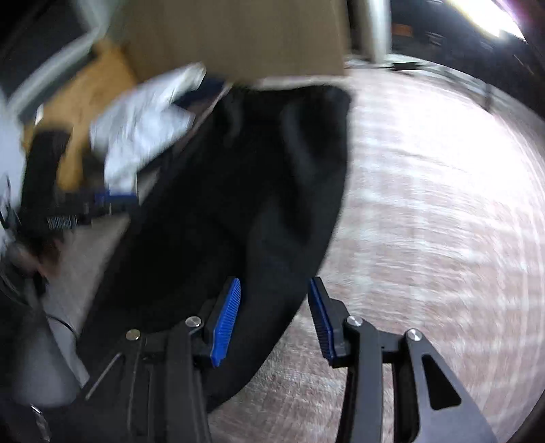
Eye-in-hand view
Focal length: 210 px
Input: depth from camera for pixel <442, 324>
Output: Approximately 102 millimeters.
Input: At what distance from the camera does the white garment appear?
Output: Around 203 millimeters.
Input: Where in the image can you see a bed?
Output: <425, 211>
